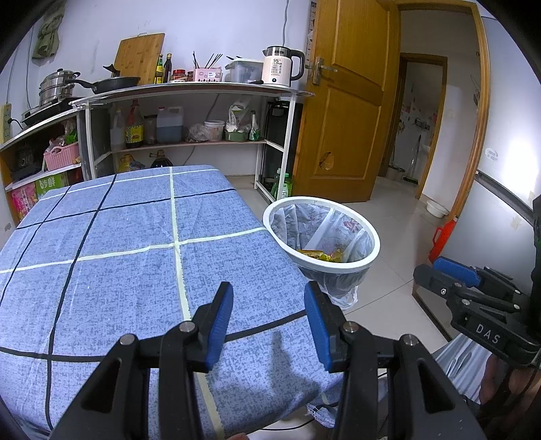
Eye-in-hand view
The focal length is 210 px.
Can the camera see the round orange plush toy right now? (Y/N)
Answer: N
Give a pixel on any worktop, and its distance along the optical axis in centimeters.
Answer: (135, 257), 23.5 cm
